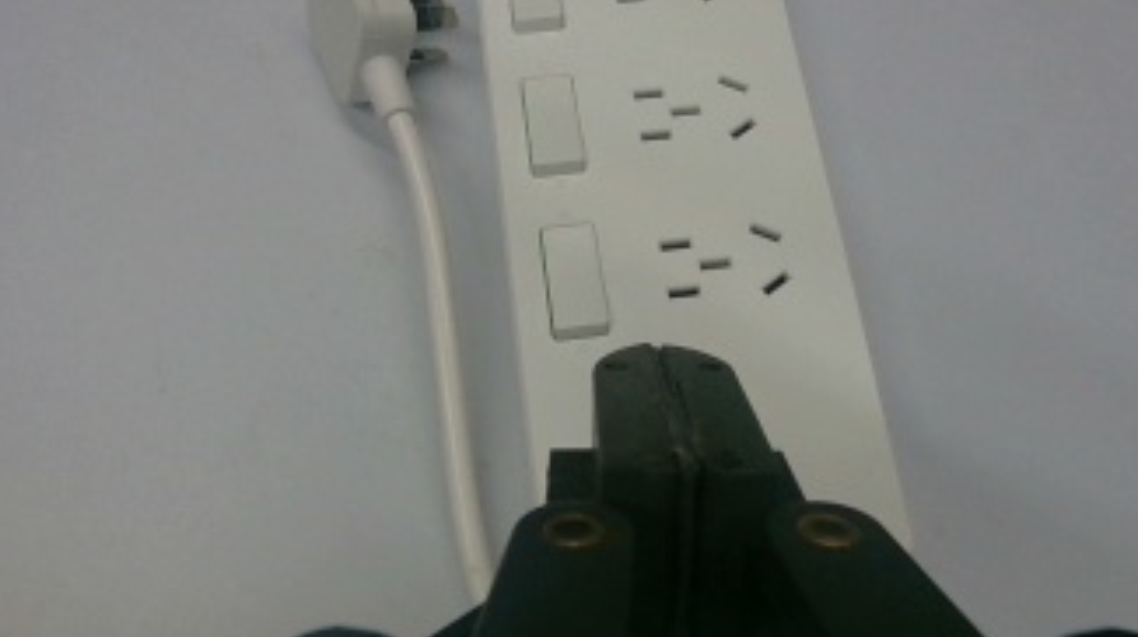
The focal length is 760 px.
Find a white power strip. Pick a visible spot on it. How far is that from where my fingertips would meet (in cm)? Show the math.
Where the fingertips would meet: at (650, 407), depth ≈ 11.2 cm
White power strip: at (691, 169), depth ≈ 19.6 cm
Forward = object depth - fingertip depth = 19.6 - 11.2 = 8.4 cm
Right of the fingertips ≈ 1.7 cm
Down from the fingertips ≈ -5.6 cm
Total distance = √(forward² + right² + down²) = √(8.4² + 1.7² + (-5.6)²) = 10.2 cm
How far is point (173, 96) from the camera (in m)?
0.227
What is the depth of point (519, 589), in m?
0.064
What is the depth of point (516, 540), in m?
0.070
